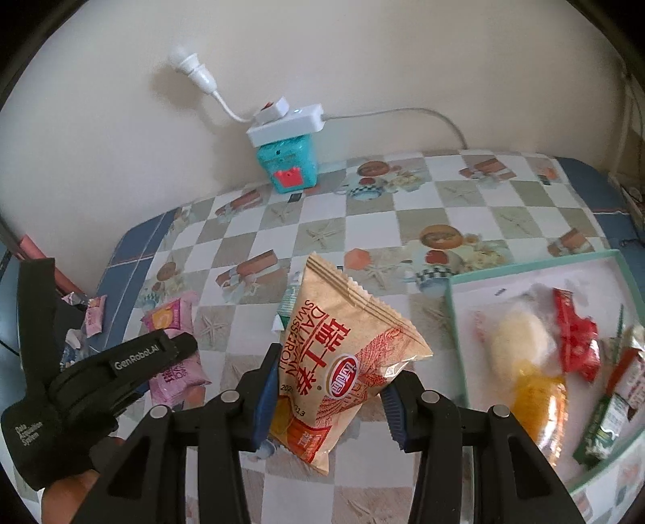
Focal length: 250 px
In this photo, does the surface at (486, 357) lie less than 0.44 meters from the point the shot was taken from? Yes
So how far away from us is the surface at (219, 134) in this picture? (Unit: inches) Around 14.1 inches
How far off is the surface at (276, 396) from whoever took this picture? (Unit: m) Around 0.099 meters
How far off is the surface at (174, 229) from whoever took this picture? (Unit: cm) Around 44.1 centimeters
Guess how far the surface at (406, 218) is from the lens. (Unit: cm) Around 29.4 centimeters
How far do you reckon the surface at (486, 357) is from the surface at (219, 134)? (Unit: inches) Around 19.9 inches
